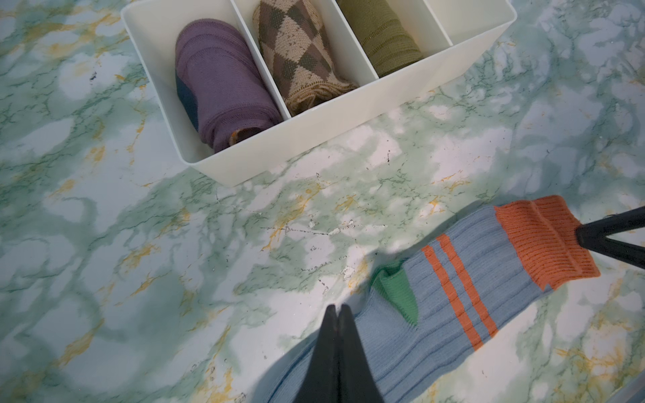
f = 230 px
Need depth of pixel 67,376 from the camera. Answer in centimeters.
16.7 centimeters
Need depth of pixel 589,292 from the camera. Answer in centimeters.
23.2 centimeters
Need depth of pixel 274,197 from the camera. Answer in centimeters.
21.0 centimeters
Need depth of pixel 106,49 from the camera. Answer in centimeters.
21.6 centimeters
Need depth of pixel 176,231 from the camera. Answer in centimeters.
19.4 centimeters
